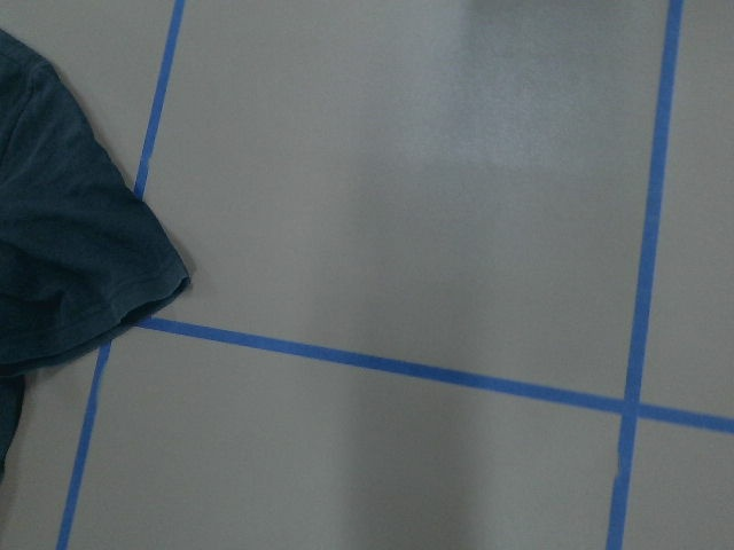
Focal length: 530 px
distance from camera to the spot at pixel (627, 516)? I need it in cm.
35 cm
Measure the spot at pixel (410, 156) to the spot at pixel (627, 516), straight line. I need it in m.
0.29 m
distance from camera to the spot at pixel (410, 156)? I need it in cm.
41 cm
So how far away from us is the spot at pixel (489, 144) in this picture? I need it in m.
0.40 m
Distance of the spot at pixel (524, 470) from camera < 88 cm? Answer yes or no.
yes
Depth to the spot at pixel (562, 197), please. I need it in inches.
15 in
